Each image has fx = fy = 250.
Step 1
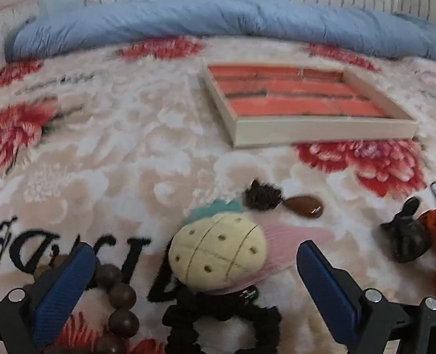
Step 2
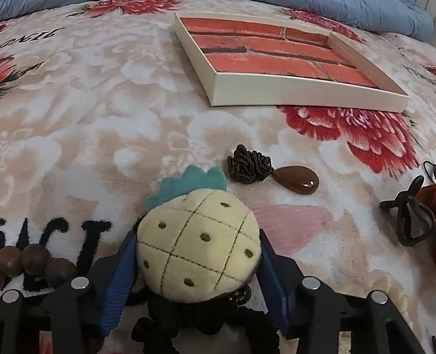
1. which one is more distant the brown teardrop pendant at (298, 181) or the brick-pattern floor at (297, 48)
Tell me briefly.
Probably the brick-pattern floor.
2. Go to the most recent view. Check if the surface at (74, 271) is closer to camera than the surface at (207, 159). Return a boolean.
true
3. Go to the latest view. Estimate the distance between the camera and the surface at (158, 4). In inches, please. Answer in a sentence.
The surface at (158, 4) sits about 19.8 in away.
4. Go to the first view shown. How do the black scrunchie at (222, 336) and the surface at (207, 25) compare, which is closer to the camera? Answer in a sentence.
The black scrunchie at (222, 336) is in front.
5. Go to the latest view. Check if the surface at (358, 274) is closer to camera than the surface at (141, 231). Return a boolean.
false
